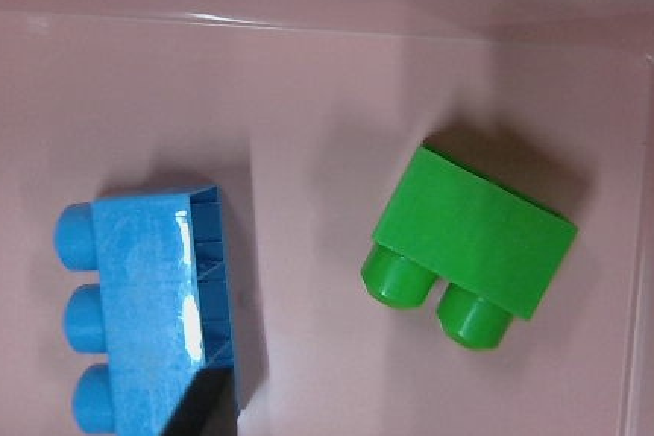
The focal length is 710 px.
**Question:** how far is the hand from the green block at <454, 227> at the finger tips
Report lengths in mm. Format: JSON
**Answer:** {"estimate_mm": 88}

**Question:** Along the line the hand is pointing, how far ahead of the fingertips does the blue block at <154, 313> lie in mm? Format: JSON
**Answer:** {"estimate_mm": 89}

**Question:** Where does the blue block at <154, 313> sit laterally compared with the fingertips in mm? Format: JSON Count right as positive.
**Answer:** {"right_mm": -98}

